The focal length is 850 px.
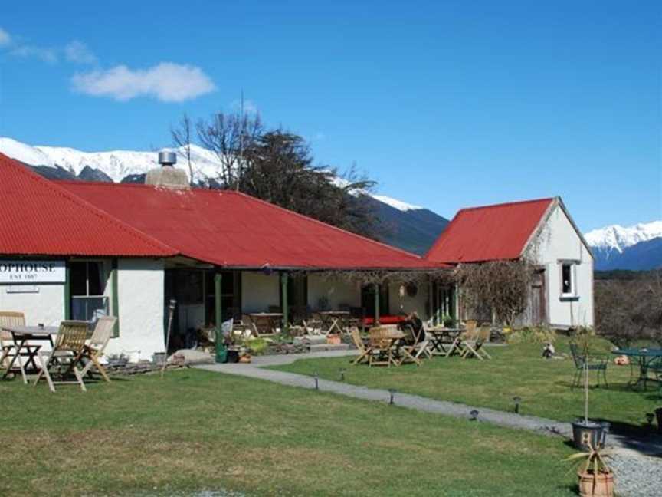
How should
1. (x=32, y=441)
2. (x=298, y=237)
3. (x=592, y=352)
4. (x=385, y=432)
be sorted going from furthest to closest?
(x=298, y=237)
(x=592, y=352)
(x=385, y=432)
(x=32, y=441)

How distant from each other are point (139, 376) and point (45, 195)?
6274 millimetres

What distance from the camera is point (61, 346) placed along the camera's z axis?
45.8ft

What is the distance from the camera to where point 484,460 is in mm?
9445

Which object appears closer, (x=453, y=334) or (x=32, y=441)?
(x=32, y=441)

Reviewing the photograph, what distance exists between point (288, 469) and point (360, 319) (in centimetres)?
1964

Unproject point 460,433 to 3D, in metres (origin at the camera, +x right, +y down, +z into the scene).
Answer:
(1.67, 2.40, 10.98)

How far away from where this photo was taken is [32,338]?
1449 centimetres

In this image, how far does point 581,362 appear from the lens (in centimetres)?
1619

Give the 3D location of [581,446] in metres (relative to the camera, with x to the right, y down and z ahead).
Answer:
(2.94, 2.32, 9.92)

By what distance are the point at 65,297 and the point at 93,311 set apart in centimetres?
83

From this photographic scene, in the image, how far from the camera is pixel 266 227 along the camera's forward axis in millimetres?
28938

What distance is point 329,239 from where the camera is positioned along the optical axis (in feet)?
97.1

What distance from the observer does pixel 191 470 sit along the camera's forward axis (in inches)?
324

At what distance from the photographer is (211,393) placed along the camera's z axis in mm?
13641

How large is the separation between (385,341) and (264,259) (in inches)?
259

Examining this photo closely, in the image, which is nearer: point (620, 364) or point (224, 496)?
point (224, 496)

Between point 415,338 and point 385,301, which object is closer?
point 415,338

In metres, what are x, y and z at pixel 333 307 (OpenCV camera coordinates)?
(0.09, 2.02, 28.80)

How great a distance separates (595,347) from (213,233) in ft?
40.8

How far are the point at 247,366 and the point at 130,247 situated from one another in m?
3.83

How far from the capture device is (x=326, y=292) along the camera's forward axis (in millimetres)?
28734

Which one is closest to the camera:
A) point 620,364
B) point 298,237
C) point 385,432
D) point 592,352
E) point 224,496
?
point 224,496
